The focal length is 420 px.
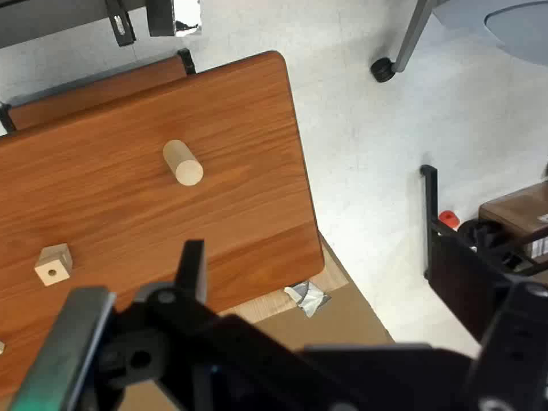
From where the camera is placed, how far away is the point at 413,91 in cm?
145.8

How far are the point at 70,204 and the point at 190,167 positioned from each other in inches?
6.58

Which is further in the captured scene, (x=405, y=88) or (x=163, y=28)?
(x=405, y=88)

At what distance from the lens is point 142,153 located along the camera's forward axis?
1.637ft

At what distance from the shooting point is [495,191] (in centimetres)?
178.9

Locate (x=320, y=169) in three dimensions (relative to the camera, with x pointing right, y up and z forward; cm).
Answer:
(16.2, 12.6, 148.4)

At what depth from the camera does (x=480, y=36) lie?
89.5 cm

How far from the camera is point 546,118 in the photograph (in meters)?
1.697

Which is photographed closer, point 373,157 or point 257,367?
point 257,367

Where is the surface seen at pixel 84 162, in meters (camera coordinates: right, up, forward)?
(-0.224, 0.050, 0.482)

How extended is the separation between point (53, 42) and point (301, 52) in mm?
691

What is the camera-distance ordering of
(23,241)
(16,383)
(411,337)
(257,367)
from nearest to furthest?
(257,367) < (23,241) < (16,383) < (411,337)

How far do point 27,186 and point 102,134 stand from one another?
0.356 ft

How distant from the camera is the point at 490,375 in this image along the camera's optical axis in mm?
79

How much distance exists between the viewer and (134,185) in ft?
1.686

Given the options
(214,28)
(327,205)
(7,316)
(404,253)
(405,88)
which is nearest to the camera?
(7,316)

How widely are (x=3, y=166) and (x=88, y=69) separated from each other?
76.2 centimetres

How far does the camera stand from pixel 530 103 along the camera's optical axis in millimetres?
1638

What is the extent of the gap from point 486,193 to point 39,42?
1.689 m

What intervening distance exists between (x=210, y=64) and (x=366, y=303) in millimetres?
857

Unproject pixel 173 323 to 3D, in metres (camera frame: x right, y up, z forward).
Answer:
(-0.025, -0.029, 0.101)

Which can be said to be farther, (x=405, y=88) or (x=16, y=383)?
(x=405, y=88)

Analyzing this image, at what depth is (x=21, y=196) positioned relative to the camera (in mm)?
477
